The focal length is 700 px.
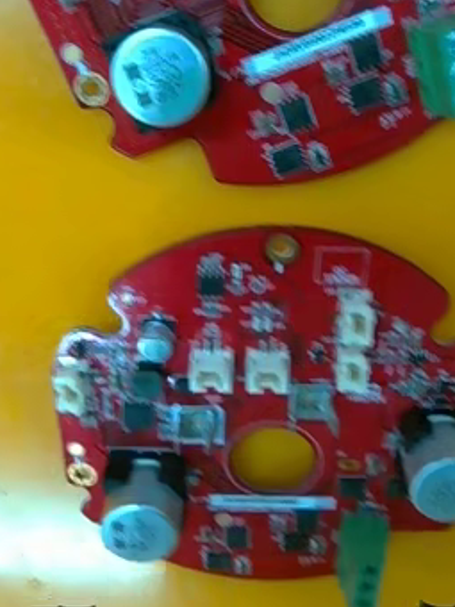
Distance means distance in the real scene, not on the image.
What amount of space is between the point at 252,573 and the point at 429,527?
4.3 centimetres

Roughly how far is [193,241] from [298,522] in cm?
7.0

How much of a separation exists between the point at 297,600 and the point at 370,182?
0.342 ft

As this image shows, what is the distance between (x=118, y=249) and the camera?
14.7 centimetres

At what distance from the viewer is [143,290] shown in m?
0.138

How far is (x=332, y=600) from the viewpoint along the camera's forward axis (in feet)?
0.567

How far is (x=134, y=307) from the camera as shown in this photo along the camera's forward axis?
0.459 feet

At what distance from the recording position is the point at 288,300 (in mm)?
137

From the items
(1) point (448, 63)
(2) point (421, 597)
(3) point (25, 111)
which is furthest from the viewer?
(2) point (421, 597)

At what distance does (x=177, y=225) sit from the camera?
0.145m

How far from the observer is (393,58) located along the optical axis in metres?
0.128

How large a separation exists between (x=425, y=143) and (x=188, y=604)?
12.3 centimetres

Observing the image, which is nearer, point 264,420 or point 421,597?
point 264,420

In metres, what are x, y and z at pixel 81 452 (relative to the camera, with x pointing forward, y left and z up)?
(0.155, 0.032, -0.032)

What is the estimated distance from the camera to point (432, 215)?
14.1 cm

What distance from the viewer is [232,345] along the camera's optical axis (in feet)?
0.461

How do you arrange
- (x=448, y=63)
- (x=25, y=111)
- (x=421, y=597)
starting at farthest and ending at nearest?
(x=421, y=597)
(x=25, y=111)
(x=448, y=63)

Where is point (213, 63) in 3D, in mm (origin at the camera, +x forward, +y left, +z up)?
(128, 3, 44)

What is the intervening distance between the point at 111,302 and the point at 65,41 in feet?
0.162

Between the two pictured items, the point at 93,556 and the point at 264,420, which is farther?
the point at 93,556

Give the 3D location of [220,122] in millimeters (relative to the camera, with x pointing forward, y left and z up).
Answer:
(134, 1, 35)

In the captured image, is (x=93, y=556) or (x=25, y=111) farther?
(x=93, y=556)
